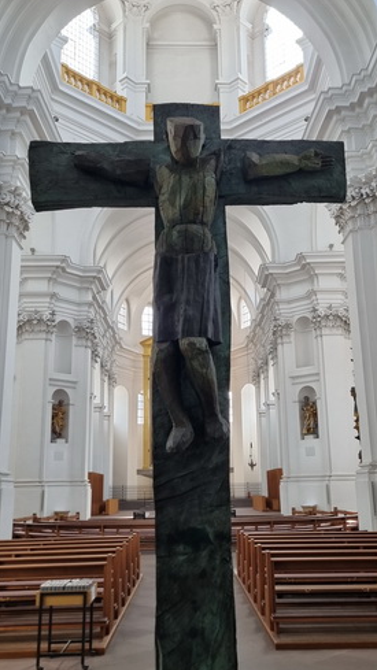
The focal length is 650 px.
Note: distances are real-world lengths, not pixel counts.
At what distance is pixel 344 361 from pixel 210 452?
16.5 meters

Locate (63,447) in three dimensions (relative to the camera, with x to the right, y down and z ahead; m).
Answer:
(-3.67, 3.30, 19.48)

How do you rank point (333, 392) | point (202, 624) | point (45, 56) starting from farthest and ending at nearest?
point (333, 392)
point (45, 56)
point (202, 624)

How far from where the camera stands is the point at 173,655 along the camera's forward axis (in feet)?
9.19

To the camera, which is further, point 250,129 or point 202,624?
point 250,129

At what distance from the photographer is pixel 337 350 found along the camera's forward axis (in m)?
18.9

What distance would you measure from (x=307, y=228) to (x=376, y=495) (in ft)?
38.3

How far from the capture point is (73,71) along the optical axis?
20.6 m

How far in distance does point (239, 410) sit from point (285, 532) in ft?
74.4

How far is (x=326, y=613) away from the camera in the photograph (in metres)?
6.28

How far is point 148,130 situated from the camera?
21922mm

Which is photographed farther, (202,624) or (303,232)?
(303,232)

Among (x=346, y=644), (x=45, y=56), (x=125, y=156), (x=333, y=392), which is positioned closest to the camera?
(x=125, y=156)

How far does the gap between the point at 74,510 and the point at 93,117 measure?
39.4 ft

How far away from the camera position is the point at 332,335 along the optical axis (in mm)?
19081

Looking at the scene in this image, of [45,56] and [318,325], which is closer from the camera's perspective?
[45,56]

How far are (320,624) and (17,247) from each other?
798cm

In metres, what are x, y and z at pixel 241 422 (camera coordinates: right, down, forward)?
(2.64, 4.32, 32.38)

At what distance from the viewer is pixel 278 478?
22.1 meters

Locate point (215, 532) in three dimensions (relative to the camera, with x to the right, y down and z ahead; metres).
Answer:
(0.12, 0.86, 2.90)

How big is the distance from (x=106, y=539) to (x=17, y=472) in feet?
30.6

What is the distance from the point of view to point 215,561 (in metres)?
2.89

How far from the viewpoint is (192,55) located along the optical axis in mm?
24970
